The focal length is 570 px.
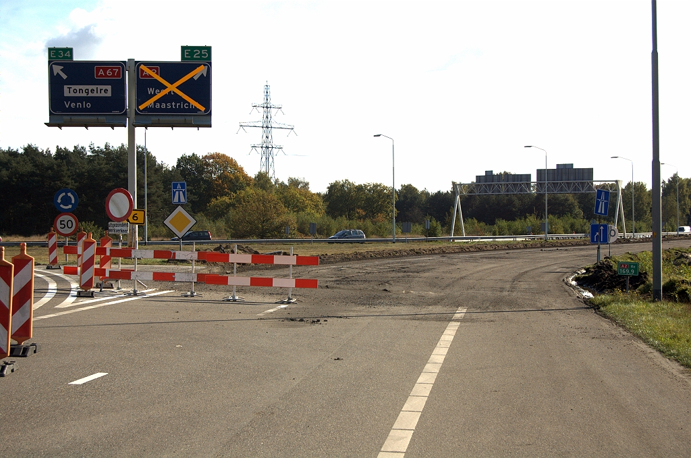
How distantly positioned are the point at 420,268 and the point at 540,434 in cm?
2251

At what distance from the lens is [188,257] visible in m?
15.0

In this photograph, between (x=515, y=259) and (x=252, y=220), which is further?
(x=252, y=220)

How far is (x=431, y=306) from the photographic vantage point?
14.6 metres

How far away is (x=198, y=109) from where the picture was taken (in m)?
27.8

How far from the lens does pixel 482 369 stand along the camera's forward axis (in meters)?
7.74

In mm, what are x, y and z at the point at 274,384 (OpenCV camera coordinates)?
(-840, 1852, 6828)

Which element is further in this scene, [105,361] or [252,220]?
[252,220]

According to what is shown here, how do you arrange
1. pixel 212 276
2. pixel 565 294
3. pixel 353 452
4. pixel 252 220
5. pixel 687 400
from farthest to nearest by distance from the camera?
pixel 252 220, pixel 565 294, pixel 212 276, pixel 687 400, pixel 353 452

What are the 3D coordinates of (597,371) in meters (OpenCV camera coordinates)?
(3.41, 1.93, 7.76)

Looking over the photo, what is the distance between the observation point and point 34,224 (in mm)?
63438

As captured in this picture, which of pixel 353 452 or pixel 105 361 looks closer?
pixel 353 452

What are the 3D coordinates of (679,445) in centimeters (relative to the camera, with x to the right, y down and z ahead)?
(294, 190, 504)

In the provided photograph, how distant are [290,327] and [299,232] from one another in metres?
58.4

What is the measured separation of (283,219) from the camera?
198 ft

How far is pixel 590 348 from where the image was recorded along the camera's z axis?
30.9 feet

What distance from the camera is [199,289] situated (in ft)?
58.9

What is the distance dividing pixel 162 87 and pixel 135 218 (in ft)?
38.6

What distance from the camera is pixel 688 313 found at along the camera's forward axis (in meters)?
12.4

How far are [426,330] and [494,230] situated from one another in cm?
6694

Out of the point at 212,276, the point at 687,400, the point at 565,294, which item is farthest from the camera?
the point at 565,294

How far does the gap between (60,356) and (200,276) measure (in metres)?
6.92

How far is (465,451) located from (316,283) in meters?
10.4
